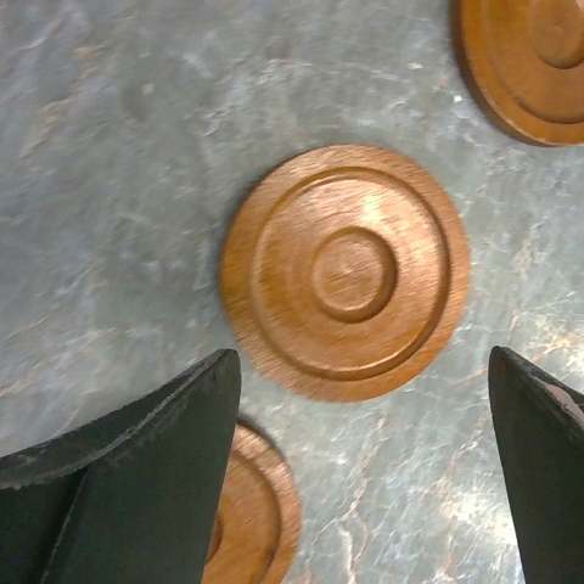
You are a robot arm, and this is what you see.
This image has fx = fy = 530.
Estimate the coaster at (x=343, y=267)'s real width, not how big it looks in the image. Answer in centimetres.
10.7 centimetres

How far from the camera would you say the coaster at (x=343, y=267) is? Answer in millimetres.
224 millimetres

